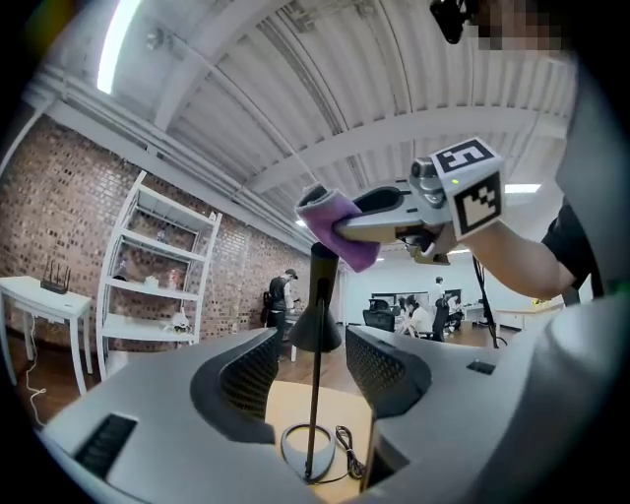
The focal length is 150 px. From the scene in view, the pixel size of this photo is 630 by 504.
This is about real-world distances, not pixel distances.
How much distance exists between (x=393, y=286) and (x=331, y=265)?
5.557 metres

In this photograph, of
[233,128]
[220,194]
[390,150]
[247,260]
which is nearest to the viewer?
[233,128]

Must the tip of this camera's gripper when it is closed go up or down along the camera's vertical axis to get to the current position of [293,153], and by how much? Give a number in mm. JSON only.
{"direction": "up", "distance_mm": 1138}

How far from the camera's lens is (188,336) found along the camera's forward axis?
1.070 m

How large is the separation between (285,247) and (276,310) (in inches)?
62.26

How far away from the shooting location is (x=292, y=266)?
12.050ft

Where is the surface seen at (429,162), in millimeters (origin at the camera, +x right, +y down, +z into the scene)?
(126, -96, 123)

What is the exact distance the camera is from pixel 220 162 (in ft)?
6.195

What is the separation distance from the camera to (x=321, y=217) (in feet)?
0.550

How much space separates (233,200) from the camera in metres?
2.287

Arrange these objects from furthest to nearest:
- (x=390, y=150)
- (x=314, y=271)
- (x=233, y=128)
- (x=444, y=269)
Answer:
(x=444, y=269) > (x=390, y=150) > (x=233, y=128) > (x=314, y=271)

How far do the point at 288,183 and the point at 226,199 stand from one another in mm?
1080

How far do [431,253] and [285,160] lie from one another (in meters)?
2.190

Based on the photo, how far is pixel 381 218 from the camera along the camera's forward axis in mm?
149

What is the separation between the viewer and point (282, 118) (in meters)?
1.356

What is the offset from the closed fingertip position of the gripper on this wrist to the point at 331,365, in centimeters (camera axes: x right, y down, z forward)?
(28.7, 186.3, 199.7)

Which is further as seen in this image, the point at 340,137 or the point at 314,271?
the point at 340,137

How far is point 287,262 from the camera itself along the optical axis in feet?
11.548

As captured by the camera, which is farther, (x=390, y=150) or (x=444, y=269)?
(x=444, y=269)

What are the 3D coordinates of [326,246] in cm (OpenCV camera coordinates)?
(1.7, -0.5, 19.2)

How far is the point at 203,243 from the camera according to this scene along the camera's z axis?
1831 mm

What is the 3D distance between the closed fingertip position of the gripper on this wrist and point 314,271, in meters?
0.110

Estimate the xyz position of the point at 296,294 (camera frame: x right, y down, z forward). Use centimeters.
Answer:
(-42.1, 111.2, 364.9)

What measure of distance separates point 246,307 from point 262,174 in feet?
7.243

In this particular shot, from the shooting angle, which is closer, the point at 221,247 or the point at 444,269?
the point at 221,247

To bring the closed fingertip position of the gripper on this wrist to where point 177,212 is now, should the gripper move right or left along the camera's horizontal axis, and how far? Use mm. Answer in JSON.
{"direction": "left", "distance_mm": 1420}

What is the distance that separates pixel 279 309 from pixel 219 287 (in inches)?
40.19
